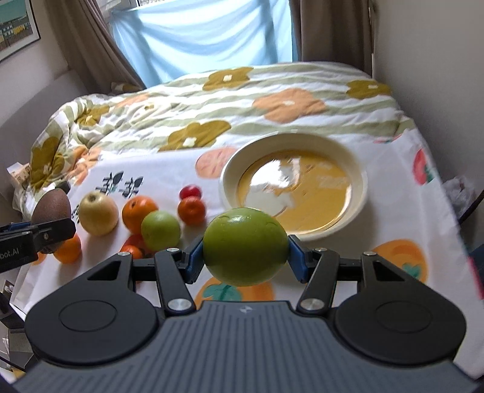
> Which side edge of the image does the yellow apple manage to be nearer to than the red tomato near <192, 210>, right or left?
left
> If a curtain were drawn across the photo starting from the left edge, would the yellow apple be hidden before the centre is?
yes
